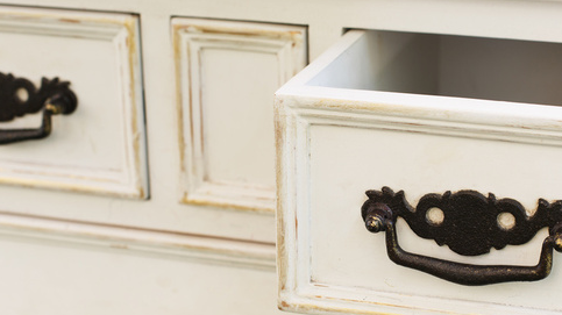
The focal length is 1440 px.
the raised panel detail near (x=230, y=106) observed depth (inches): 36.5
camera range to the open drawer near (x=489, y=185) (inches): 30.9
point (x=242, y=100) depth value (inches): 36.4
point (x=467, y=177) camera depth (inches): 31.0
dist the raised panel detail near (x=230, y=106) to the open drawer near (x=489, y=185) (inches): 8.5
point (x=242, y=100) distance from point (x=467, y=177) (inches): 7.8
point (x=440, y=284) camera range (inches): 32.2
